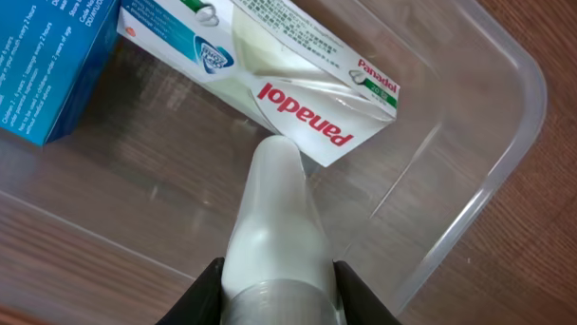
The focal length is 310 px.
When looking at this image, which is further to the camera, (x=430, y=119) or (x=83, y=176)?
(x=430, y=119)

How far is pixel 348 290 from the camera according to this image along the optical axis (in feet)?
0.238

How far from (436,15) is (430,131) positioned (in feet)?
0.224

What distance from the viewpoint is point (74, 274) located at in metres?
0.187

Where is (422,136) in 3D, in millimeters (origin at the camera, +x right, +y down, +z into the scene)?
(86, -17, 196)

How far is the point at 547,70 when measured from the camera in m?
0.197

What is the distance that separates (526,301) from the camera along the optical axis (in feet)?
0.815

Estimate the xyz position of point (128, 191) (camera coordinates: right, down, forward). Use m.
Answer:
(-0.093, 0.017, 0.178)

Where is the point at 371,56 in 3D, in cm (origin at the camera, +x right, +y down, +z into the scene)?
(4.8, -6.1, 17.7)

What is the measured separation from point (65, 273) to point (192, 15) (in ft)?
0.561

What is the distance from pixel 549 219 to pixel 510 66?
123 mm

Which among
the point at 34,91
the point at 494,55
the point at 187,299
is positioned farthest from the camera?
the point at 494,55

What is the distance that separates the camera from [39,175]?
0.553 feet

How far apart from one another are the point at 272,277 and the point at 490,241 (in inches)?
8.54

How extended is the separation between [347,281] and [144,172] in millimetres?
141

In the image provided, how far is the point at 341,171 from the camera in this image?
0.637ft

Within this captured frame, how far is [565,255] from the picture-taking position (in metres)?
0.241

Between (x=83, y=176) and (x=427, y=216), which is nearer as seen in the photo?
(x=83, y=176)

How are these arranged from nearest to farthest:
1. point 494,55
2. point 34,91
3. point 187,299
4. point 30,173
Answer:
point 187,299, point 34,91, point 30,173, point 494,55

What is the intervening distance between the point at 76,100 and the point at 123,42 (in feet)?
0.131

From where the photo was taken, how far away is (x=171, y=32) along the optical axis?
0.428ft

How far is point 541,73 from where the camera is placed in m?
0.197

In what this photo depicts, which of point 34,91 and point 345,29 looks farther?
point 345,29
